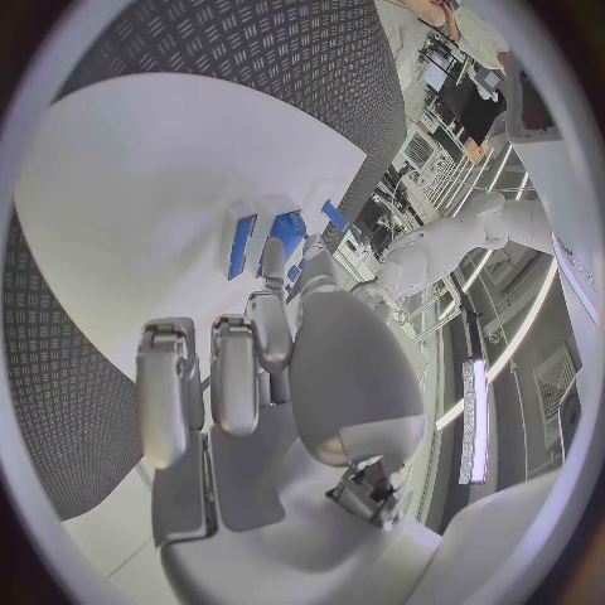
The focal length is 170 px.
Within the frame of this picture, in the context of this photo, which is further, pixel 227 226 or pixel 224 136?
pixel 227 226

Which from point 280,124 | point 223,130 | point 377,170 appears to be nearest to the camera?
point 223,130

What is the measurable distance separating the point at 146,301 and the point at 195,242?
4.8 centimetres

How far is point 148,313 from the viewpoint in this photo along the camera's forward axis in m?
0.096

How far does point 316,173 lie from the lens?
169 millimetres

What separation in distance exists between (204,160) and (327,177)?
0.166 m

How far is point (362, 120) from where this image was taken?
0.165 metres

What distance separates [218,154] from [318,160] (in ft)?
0.381

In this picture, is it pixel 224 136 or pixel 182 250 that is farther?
pixel 182 250

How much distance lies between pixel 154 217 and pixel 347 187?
30.8 centimetres

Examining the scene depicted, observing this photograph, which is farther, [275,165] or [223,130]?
[275,165]

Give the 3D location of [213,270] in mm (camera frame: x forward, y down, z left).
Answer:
(137, -22, 72)

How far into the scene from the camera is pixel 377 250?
67.67 inches

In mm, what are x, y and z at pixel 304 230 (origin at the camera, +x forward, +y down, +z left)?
(149, -52, -7)

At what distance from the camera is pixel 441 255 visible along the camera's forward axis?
303 millimetres

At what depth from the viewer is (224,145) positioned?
7.3 centimetres

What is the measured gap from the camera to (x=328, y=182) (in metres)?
0.206

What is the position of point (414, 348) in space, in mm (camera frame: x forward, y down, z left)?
(1182, 307, -964)

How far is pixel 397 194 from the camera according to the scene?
636mm

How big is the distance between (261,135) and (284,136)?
22 millimetres

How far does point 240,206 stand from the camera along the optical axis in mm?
113

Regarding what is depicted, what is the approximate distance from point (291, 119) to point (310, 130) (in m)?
0.029

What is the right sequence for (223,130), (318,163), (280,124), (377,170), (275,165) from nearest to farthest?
(223,130), (280,124), (275,165), (318,163), (377,170)
